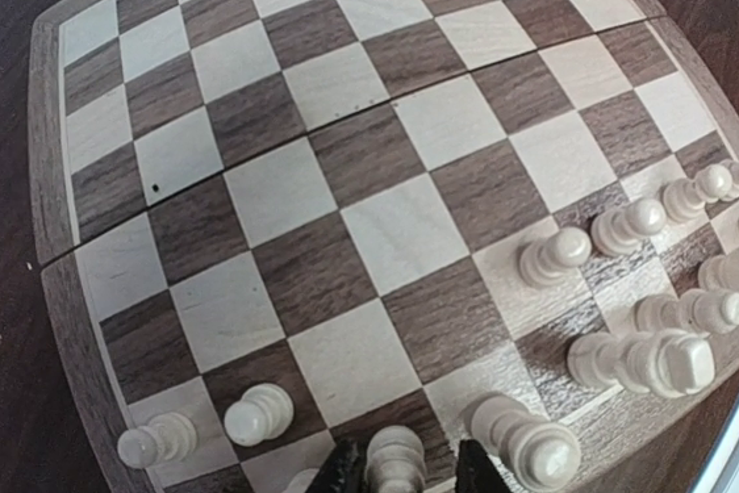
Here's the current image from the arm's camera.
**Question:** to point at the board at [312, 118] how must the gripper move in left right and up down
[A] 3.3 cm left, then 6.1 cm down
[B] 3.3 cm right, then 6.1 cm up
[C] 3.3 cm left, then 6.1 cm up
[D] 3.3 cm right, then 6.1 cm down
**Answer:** C

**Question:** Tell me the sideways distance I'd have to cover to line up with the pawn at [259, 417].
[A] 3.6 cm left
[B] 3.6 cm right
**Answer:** A

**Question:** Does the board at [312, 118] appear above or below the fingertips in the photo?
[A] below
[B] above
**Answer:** B

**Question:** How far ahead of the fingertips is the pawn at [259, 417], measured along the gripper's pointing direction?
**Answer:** 0.6 cm.

